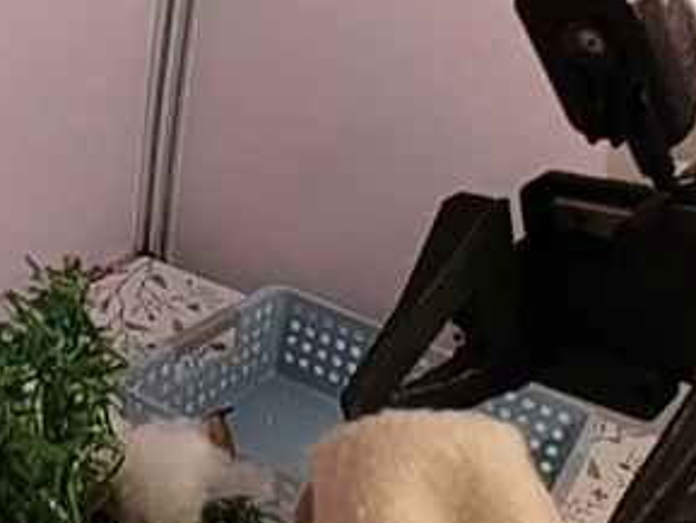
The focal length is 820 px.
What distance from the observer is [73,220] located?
0.805 metres

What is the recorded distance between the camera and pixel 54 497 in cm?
17.3

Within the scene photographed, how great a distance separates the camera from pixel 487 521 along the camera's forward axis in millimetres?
84

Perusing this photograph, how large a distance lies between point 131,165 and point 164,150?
0.042m

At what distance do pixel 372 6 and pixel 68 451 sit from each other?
64.0 cm

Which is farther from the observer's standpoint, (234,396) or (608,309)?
(234,396)

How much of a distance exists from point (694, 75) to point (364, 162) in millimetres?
639

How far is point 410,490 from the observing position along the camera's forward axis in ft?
0.278

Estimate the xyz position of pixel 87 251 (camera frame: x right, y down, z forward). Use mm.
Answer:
(-276, -8, 843)

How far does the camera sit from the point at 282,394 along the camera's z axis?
69.2 centimetres

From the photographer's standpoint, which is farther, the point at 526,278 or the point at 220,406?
the point at 220,406

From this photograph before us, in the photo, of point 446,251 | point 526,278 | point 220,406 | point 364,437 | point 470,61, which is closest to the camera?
point 364,437

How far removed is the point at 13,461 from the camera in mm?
172

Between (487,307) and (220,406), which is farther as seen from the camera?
(220,406)

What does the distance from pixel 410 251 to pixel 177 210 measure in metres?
0.282

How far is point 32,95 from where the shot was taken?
0.690 metres

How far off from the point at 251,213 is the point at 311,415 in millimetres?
287

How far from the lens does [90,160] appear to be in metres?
0.798

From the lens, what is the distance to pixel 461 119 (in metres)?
0.758

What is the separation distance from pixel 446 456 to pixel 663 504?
89mm

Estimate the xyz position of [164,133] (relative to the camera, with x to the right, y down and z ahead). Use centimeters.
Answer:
(-20.2, -13.8, 88.1)

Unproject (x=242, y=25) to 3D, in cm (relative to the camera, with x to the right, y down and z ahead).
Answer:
(-11.2, -24.2, 82.1)

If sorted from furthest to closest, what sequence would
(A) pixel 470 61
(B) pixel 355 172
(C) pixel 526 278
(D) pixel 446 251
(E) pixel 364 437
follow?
(B) pixel 355 172
(A) pixel 470 61
(C) pixel 526 278
(D) pixel 446 251
(E) pixel 364 437
